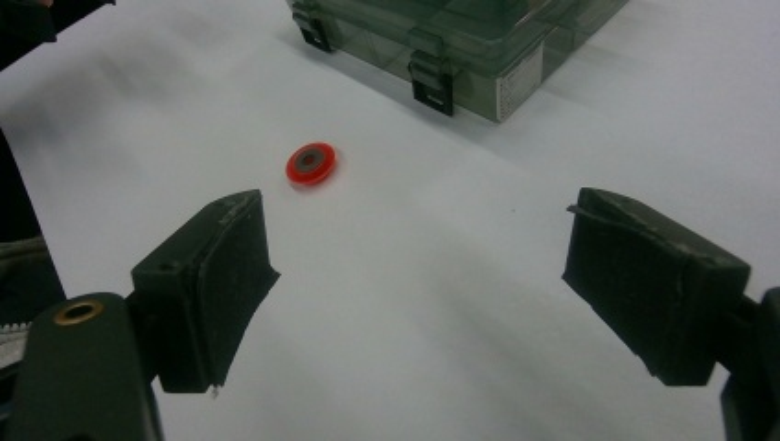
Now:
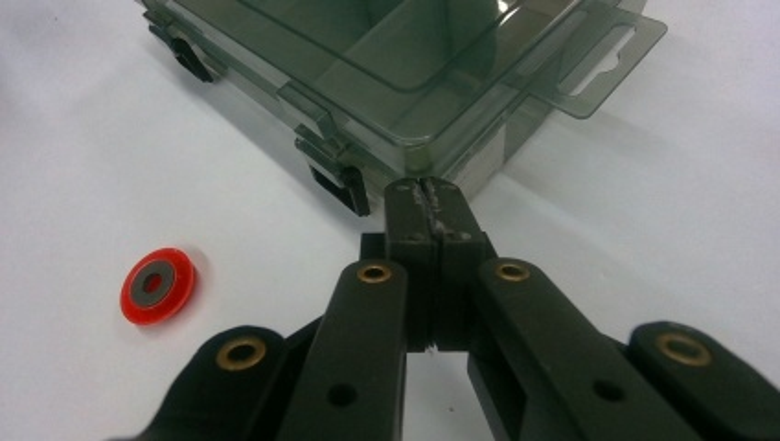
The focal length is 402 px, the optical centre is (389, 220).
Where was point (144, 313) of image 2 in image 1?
[304, 176]
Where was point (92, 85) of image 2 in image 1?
[239, 62]
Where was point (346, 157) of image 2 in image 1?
[445, 66]
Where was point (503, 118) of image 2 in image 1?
[542, 38]
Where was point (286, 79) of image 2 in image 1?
[412, 23]
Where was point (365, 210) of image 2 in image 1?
[450, 111]
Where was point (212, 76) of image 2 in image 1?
[331, 49]
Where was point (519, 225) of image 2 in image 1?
[553, 115]
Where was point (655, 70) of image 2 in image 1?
[644, 25]
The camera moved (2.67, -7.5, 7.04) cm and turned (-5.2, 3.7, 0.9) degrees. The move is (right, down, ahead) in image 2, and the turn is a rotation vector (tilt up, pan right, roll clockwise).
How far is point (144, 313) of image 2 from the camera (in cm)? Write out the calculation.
Match in image 1: (304, 176)
Lens distortion: small
Without the rotation = (304, 176) rotated by (5.2, -3.7, -0.9) degrees = (274, 139)
Parallax in y = 139 - 313 = -174 px
Pixels from centre = 139 - 220 = -81 px
Depth = (focal length * move down - pixels from centre * move ahead) / parallax = (402 * (-7.5) - (-81) * 7.04) / (-174) = (-3015 - (-570.24)) / (-174) = -2444.76 / (-174) = 14.1 cm
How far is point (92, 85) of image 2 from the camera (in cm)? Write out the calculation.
Match in image 1: (239, 62)
Lens distortion: small
Without the rotation = (239, 62) rotated by (5.2, -3.7, -0.9) degrees = (199, 16)
Parallax in x = 199 - 92 = 107 px
Pixels from centre = 199 - 389 = -190 px
Depth = (focal length * move right - pixels from centre * move ahead) / parallax = (402 * 2.67 - (-190) * 7.04) / 107 = (1073.34 - (-1337.6)) / 107 = 2410.94 / 107 = 22.5 cm
